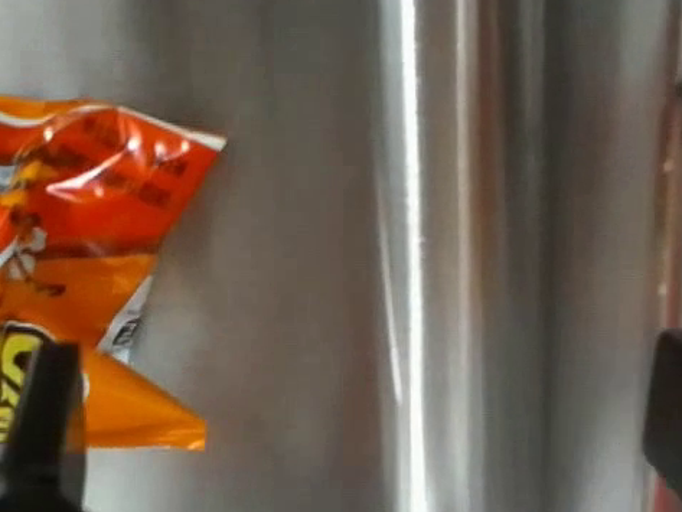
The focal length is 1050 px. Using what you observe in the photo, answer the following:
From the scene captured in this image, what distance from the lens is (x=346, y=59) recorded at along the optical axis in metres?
0.281

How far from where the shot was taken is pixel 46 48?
28.2 cm

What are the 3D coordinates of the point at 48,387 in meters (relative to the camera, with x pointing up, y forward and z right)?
(-0.018, 0.137, -0.039)

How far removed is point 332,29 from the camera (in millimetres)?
278

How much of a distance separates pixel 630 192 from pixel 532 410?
0.065 metres

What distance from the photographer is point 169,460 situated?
1.062 feet

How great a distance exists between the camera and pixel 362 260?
0.300m

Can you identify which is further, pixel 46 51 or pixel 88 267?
pixel 46 51

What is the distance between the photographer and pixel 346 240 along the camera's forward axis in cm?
29.8

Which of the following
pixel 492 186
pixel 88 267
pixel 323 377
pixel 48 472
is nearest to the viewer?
pixel 48 472

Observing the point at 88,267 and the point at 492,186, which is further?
the point at 492,186

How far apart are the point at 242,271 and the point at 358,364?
1.69 inches

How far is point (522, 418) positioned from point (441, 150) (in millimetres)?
78

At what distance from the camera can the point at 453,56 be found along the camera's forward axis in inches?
10.68

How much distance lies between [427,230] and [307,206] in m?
0.033

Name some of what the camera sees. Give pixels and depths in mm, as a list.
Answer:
- snack bag [43, 284]: 249 mm

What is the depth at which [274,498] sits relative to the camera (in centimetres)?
32.6

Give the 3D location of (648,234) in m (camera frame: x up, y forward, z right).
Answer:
(0.006, 0.285, 0.077)
